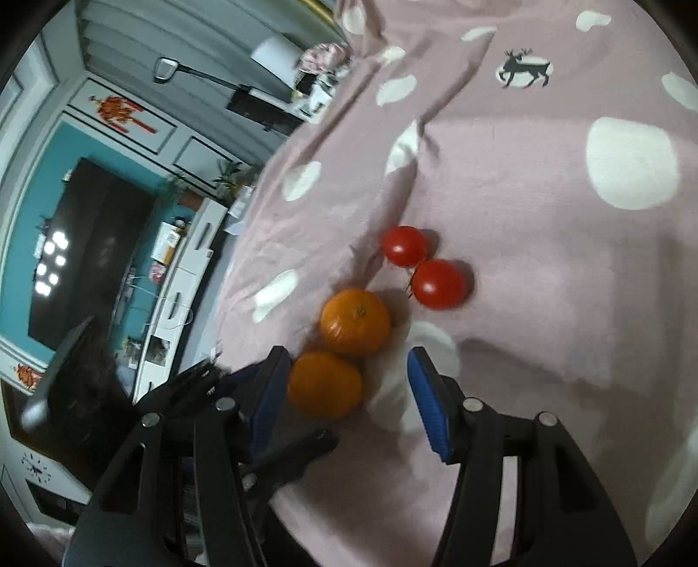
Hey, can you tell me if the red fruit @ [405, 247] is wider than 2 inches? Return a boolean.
False
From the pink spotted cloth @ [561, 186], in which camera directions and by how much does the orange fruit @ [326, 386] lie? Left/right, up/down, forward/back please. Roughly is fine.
6 inches left; 5 inches down; 1 inch forward.
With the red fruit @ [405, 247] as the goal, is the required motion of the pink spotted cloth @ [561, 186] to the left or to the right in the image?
Left.
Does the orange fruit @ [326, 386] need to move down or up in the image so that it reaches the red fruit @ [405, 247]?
Up.
